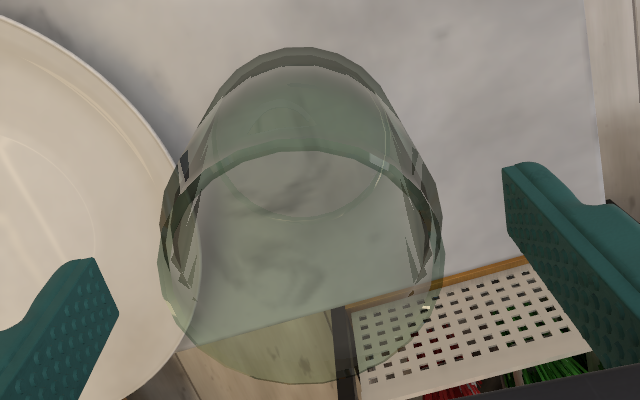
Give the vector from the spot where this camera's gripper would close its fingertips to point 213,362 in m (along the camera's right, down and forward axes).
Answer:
(-0.170, 0.255, 0.759)

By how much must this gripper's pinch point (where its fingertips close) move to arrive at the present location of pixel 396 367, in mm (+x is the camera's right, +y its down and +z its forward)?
(96, 186, 504)

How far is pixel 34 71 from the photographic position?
207 mm

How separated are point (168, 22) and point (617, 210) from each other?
6.71 inches

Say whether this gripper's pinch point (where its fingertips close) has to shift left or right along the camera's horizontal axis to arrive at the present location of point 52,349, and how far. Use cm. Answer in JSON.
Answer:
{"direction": "left", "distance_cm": 5.4}

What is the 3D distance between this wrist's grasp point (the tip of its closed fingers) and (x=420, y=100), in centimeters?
10.4

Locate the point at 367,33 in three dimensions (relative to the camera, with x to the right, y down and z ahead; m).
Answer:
(0.019, -0.065, 0.217)

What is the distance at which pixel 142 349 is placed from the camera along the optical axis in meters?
0.258

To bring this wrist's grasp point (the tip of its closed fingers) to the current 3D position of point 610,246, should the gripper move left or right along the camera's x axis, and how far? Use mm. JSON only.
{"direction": "right", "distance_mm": 59}

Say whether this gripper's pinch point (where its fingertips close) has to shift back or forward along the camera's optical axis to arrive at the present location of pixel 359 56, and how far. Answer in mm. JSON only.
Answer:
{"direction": "forward", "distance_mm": 69}

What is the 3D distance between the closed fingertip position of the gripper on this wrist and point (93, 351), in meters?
0.059

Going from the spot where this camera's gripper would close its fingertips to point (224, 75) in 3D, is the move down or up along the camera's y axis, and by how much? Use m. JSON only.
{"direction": "up", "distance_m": 0.062}

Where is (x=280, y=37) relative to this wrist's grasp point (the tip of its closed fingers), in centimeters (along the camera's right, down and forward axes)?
(-1.0, -7.5, 6.5)

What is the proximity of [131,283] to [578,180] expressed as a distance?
0.205 meters

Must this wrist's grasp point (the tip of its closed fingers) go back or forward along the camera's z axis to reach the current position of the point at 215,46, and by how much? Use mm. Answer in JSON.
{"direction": "forward", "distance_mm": 65}

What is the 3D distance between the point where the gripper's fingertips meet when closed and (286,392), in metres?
0.853

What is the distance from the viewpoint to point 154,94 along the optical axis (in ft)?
0.737

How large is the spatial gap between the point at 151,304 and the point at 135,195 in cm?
5.4

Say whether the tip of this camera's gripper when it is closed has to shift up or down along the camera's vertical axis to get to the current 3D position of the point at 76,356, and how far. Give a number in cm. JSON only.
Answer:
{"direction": "down", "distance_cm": 2.5}

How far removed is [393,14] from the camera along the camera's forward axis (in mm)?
215
